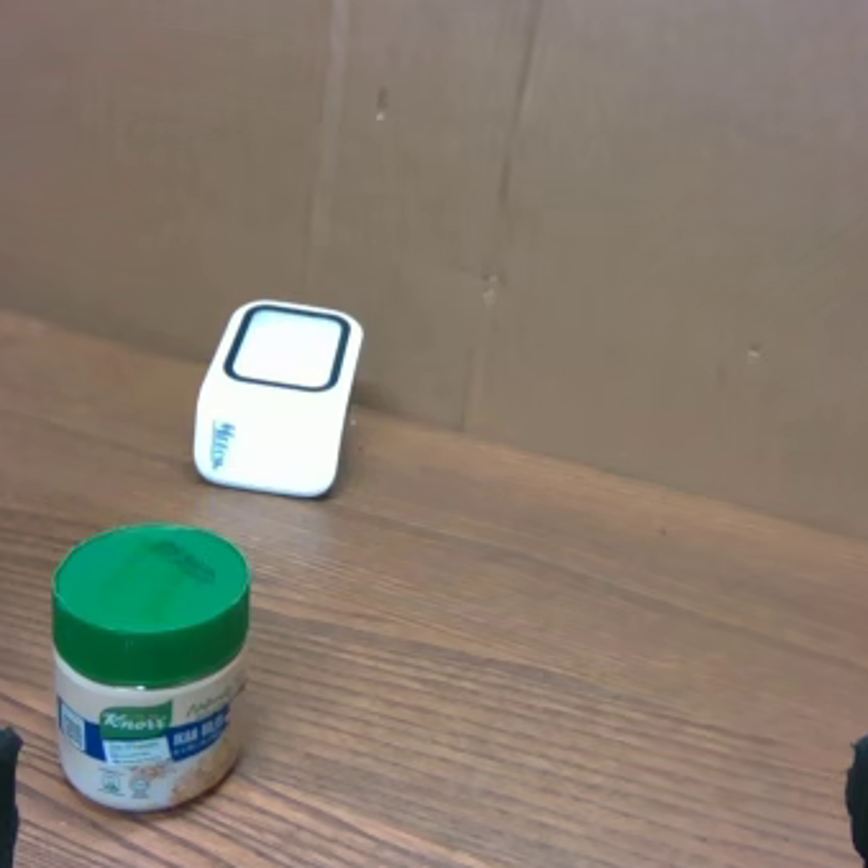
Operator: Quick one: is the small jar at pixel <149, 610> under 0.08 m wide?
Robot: Yes
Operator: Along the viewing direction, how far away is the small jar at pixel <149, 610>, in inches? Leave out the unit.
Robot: 10.5
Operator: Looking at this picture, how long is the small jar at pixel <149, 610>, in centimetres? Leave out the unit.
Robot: 9.8
